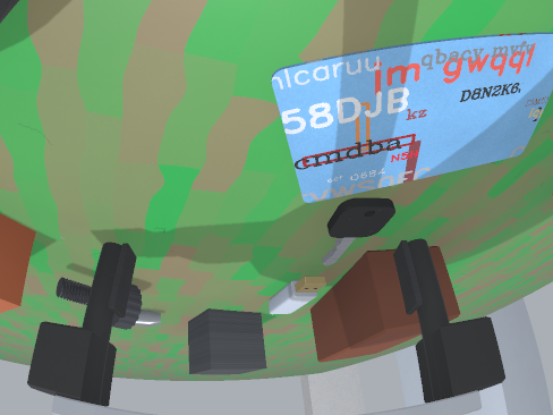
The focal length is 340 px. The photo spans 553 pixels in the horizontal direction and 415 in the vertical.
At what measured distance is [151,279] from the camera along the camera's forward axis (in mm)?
156

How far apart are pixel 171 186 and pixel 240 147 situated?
0.026 m

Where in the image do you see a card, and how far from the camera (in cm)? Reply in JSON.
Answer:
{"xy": [414, 109], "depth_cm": 8.0}

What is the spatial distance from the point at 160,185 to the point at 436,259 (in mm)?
137

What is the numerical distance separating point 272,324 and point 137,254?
162mm

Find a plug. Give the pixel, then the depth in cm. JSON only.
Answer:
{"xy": [296, 295], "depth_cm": 17.1}

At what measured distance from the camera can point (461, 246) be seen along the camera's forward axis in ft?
0.569

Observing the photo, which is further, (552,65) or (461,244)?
(461,244)

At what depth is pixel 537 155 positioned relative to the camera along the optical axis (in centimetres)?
10.6

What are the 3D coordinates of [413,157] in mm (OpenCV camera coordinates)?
(42, -15, 97)

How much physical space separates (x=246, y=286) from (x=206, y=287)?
0.069ft

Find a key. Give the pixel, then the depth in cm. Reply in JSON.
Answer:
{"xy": [356, 222], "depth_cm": 12.1}

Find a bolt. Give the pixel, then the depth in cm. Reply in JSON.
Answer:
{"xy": [83, 294], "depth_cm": 13.3}

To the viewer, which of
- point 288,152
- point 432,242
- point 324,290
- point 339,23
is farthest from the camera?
point 324,290

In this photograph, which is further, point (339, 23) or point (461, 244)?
point (461, 244)

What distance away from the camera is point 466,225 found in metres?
0.149

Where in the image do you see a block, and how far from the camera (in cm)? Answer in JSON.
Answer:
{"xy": [372, 308], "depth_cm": 14.5}

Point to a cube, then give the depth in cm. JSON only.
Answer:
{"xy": [226, 342], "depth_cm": 20.0}

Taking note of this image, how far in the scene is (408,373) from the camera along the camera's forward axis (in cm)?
123.1

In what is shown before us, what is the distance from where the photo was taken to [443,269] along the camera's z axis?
156mm

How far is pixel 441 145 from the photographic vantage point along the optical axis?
0.093 meters

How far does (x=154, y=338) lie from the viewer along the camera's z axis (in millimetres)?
282

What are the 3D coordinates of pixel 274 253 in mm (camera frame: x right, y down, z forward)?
(-1, 20, 144)
